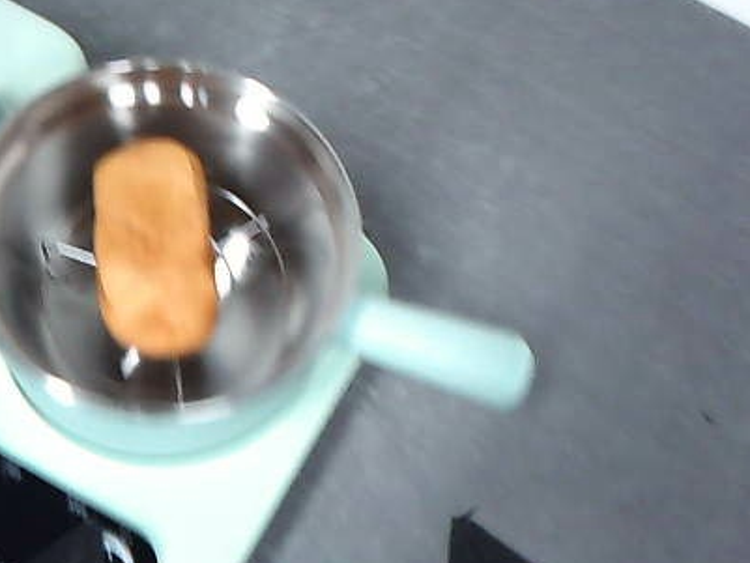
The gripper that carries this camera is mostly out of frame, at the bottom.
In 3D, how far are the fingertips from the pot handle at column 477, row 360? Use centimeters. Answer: 24.2 centimeters.
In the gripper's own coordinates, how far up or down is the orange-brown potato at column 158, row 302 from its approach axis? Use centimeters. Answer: 3.1 centimeters down.
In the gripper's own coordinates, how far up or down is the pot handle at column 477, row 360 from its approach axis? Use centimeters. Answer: 5.9 centimeters down.
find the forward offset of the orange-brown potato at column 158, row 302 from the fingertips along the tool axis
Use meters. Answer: 0.211 meters.
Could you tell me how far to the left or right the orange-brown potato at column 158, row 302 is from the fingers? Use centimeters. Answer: 4.7 centimeters to the left.
